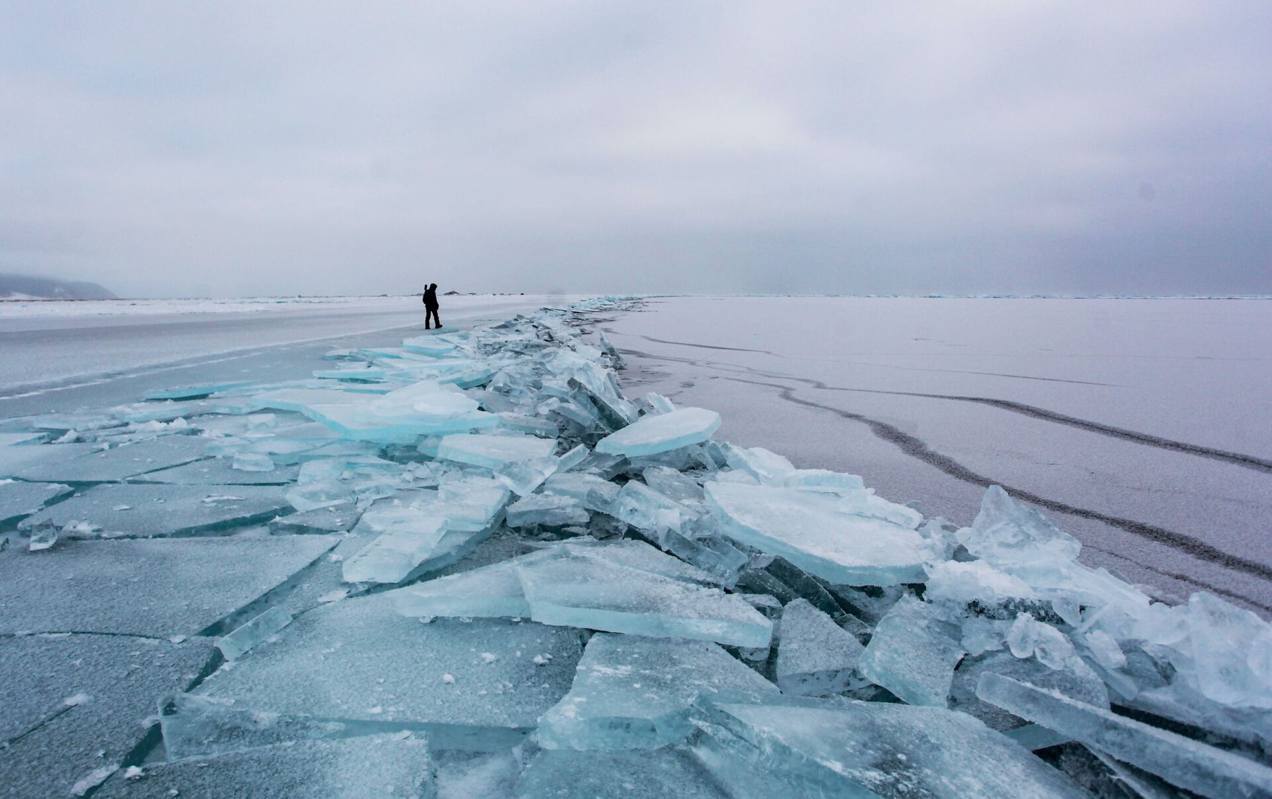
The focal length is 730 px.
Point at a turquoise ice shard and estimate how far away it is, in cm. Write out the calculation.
Position in the image: (635, 599)
Edge pixels: (521, 576), (770, 627)
Span in pixels = √((770 − 521)² + (627 − 576)²) = 254 px
Real span ≈ 90.0 cm
Depth = focal length × real span / span in pixels = 730 × 90.0 / 254 = 258.7 cm
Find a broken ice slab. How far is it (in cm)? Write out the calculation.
Position in the image: (409, 671)
Edge pixels: (214, 674), (569, 678)
Span in pixels = √((569 − 214)² + (678 − 674)²) = 355 px
Real span ≈ 113.6 cm
Depth = focal length × real span / span in pixels = 730 × 113.6 / 355 = 233.6 cm
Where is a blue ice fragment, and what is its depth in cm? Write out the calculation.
Position in the image: (662, 432)
Edge pixels: (597, 448), (719, 419)
Span in pixels = √((719 − 597)² + (448 − 419)²) = 125 px
Real span ≈ 79.4 cm
Depth = focal length × real span / span in pixels = 730 × 79.4 / 125 = 463.7 cm
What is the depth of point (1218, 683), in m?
2.13
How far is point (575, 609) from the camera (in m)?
2.50
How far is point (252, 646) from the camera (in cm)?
245.3
